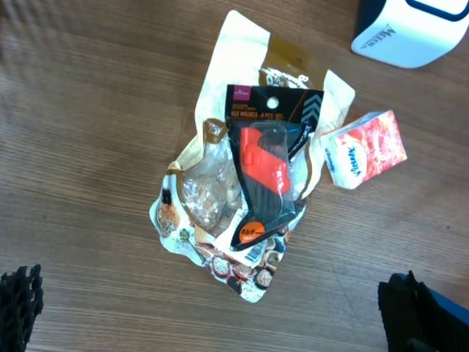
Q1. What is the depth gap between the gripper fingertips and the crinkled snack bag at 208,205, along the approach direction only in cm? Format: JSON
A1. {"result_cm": 17.6}

